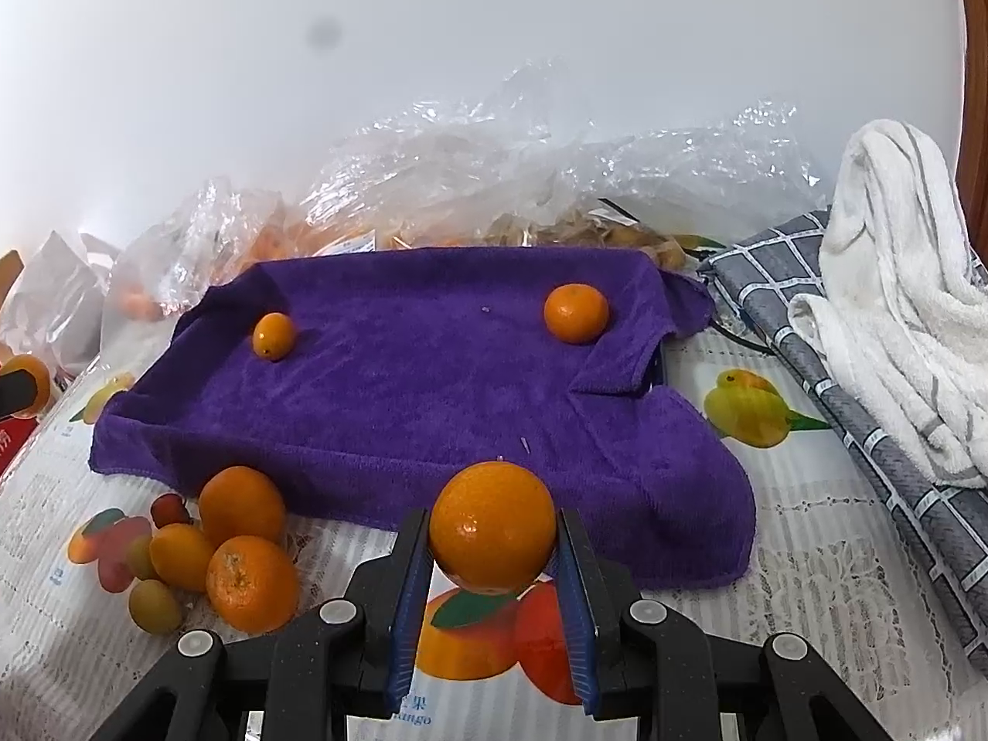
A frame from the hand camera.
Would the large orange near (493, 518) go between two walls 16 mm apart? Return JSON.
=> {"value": false}
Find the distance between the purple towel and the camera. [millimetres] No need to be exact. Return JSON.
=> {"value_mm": 288}
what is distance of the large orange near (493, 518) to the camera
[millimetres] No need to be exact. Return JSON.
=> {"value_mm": 102}
